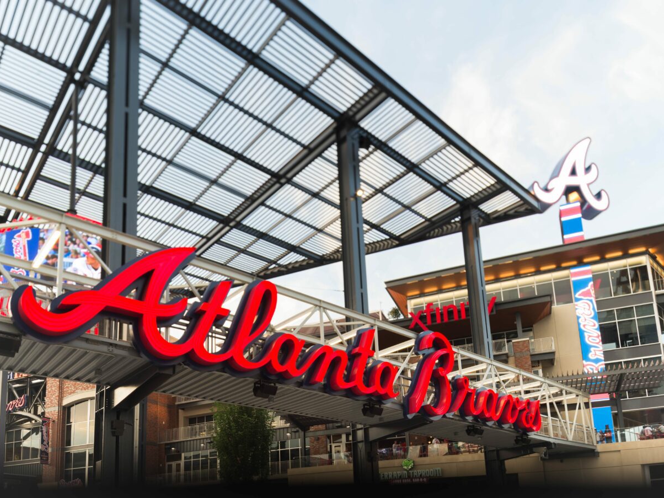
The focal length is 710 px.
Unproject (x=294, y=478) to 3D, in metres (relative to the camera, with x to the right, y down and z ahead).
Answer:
(-2.58, 15.66, 48.48)

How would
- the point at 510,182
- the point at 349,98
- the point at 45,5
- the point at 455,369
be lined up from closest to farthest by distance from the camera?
1. the point at 45,5
2. the point at 349,98
3. the point at 510,182
4. the point at 455,369

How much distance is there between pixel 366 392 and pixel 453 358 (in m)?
5.88

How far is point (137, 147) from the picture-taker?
61.8 feet

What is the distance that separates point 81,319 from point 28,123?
1916 cm

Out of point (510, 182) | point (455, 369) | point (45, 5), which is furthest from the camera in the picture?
point (455, 369)

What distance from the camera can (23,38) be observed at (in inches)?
949

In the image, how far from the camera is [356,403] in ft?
72.0

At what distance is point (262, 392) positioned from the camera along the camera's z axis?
17.6 metres

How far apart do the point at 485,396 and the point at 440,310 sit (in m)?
36.3

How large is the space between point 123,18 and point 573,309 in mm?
48842

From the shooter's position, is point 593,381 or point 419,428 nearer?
point 419,428

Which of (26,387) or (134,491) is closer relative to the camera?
(134,491)

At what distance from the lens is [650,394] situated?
5594cm

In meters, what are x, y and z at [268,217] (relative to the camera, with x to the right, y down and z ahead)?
(-3.22, -1.62, 35.91)

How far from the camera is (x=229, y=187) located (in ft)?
108

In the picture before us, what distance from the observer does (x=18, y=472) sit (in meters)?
60.4

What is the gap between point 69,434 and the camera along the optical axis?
58315 mm

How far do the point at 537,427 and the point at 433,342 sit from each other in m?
10.4

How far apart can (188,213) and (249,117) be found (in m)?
8.82

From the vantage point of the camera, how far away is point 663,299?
58623 millimetres

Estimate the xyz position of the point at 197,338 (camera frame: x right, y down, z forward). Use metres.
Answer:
(-2.85, 1.89, 14.98)

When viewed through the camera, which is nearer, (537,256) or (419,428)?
(419,428)
